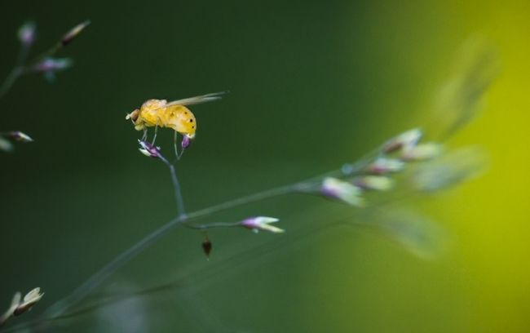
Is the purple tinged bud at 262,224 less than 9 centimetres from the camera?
Yes.
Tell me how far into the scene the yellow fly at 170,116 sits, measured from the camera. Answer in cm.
4.6 centimetres.
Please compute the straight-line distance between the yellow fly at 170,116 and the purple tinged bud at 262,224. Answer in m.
0.008 metres.
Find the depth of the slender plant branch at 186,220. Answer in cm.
4.9 centimetres.
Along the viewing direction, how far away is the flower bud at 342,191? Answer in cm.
4.6 centimetres.
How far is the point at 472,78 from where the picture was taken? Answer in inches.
2.2 inches.
